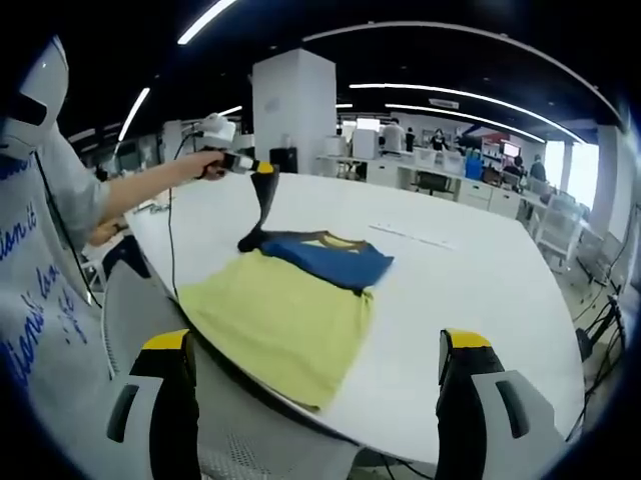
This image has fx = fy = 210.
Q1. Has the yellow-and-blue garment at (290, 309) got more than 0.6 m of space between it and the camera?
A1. no

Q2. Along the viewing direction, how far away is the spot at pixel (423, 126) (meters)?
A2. 5.542 m

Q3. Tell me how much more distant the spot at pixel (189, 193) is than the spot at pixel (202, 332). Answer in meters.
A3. 0.906 m

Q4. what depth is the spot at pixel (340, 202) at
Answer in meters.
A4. 0.915 m

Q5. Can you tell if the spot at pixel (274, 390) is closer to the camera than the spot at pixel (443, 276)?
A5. yes

